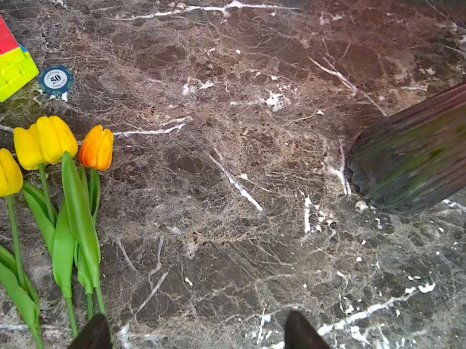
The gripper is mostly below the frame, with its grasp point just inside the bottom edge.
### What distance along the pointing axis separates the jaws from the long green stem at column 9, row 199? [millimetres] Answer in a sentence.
Counting only the direction the gripper points, the long green stem at column 9, row 199 is ahead of the jaw tips by 188 millimetres.

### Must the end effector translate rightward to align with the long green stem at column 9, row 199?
no

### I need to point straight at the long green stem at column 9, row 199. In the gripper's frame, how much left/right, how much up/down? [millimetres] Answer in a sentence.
Aligning the claw with the long green stem at column 9, row 199 in the gripper's frame takes 186 millimetres to the left and 80 millimetres down.

